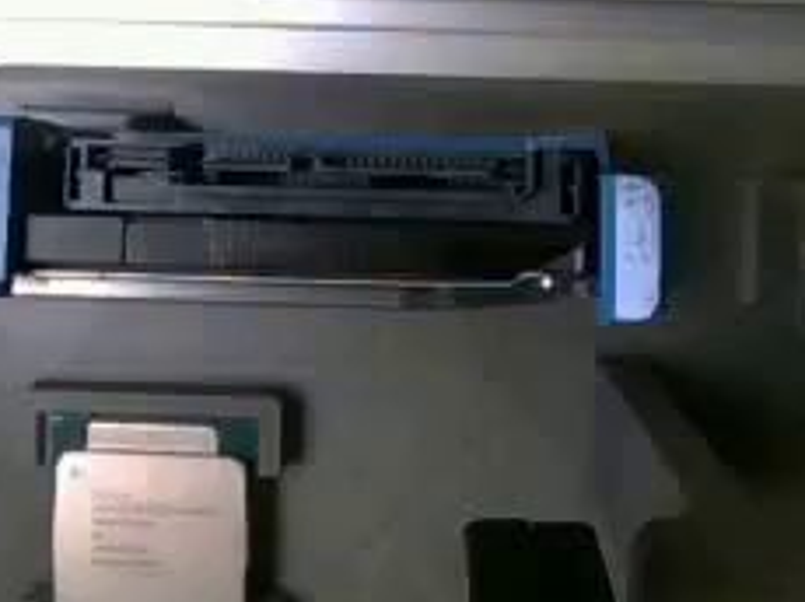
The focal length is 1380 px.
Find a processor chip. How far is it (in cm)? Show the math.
Pixel: (152, 526)
Opposite edges: (54, 539), (246, 539)
Span in pixels = 246 - 54 = 192 px
Physical span ~ 4.2 cm
Distance from the camera = focal length * physical span / span in pixels = 1380 * 4.2 / 192 = 30.2 cm
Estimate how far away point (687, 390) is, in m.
0.31
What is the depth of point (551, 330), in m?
0.31
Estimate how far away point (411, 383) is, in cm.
31.0
